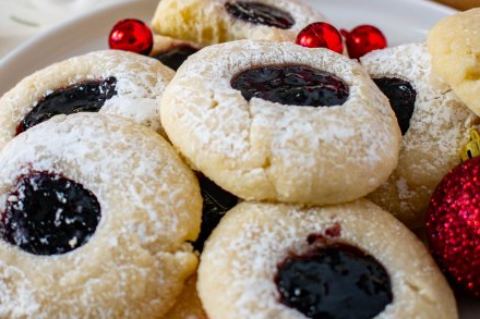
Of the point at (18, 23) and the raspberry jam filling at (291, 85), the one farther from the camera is the point at (18, 23).
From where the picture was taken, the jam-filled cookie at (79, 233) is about 0.284m away.
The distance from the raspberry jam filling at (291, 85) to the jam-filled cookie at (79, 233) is 0.061m.
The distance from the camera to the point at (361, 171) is 0.281m.
